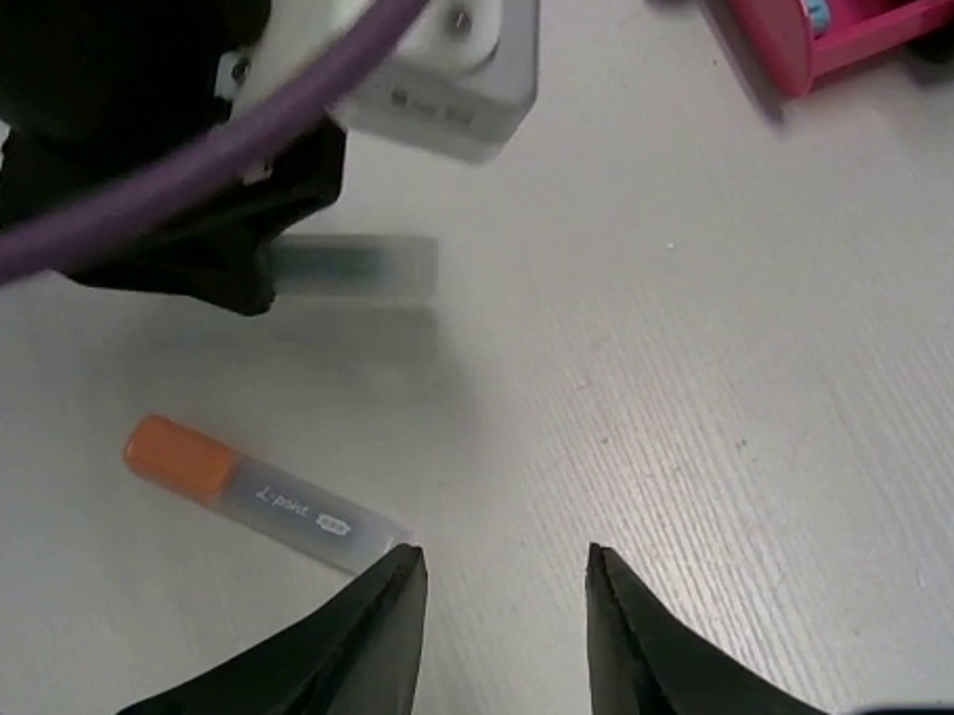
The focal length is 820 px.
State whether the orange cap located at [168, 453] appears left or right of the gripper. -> left
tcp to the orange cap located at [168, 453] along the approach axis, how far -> 12.0 centimeters
